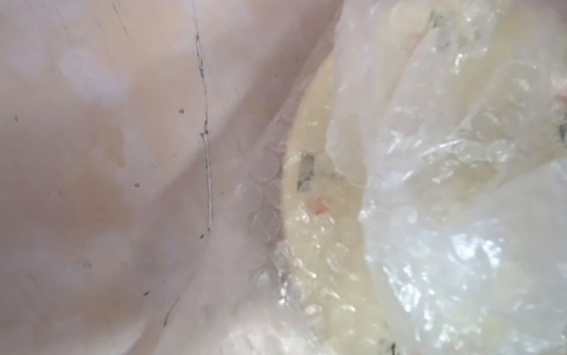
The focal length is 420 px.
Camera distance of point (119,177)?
Roughly 14.4 cm
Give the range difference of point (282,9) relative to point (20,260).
Roughly 2.8 cm
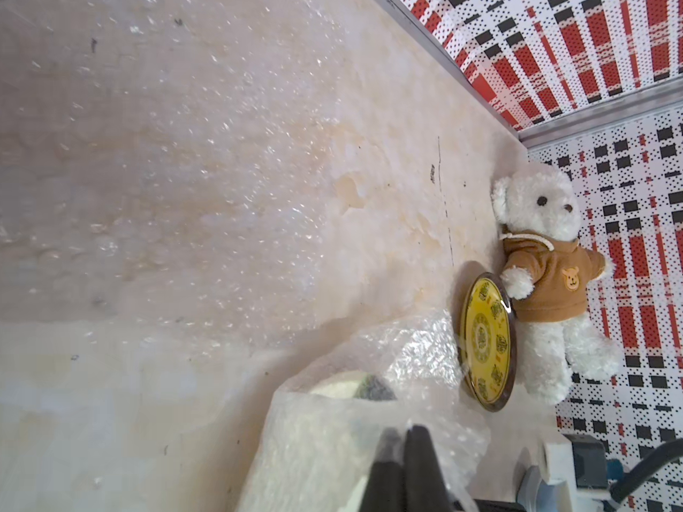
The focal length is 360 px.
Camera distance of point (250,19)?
Roughly 24.8 cm
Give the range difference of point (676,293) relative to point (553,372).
Roughly 7.6 cm
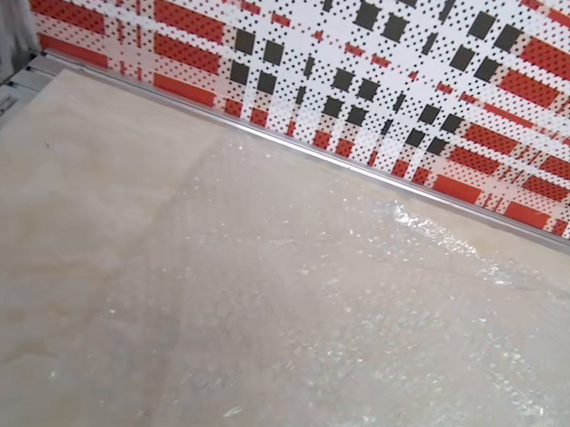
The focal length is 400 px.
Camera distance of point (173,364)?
Roughly 26.7 cm
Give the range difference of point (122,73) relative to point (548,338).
Roughly 13.1 cm
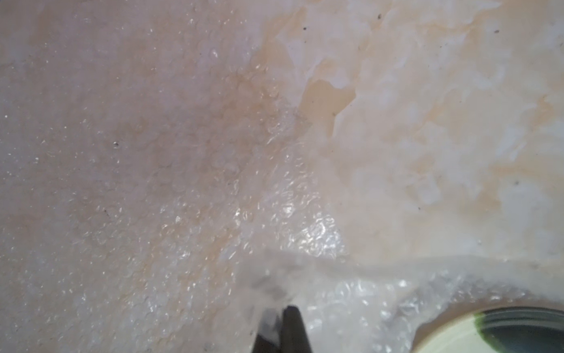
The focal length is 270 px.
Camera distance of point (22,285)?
Roughly 20.6 cm
